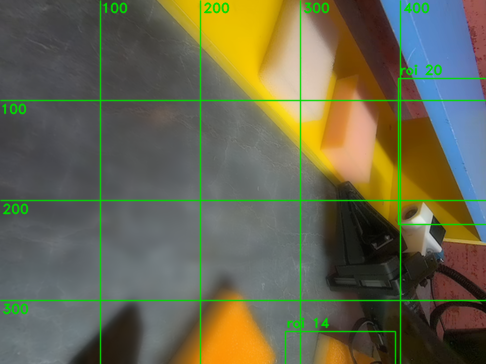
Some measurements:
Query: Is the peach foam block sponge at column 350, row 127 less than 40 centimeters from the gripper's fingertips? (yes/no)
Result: yes
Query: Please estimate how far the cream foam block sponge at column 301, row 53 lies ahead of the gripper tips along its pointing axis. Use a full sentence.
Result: Depth-wise, along the approach, the cream foam block sponge at column 301, row 53 lies in front of the fingers by 21.6 centimeters.
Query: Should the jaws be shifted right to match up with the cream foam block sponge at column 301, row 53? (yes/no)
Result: yes
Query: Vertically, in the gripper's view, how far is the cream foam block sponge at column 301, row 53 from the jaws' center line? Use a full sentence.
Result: Measured in the wrist cam image, the cream foam block sponge at column 301, row 53's vertical distance from the end effector's aim line is 3.7 centimeters up.
